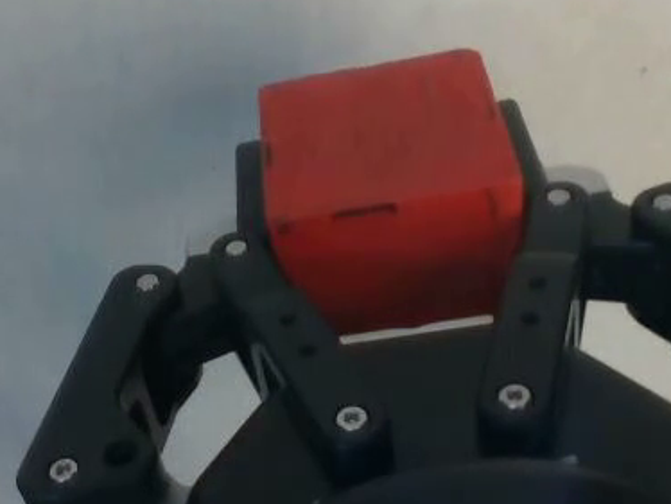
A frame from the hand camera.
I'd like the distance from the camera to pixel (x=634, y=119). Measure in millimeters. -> About 358 mm
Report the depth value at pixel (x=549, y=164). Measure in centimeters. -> About 36.7 cm
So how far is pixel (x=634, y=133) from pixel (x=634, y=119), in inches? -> About 0.2 in
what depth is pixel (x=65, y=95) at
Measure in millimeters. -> About 338 mm
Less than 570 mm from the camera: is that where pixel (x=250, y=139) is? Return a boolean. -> True
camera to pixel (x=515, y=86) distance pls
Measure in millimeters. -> About 348 mm
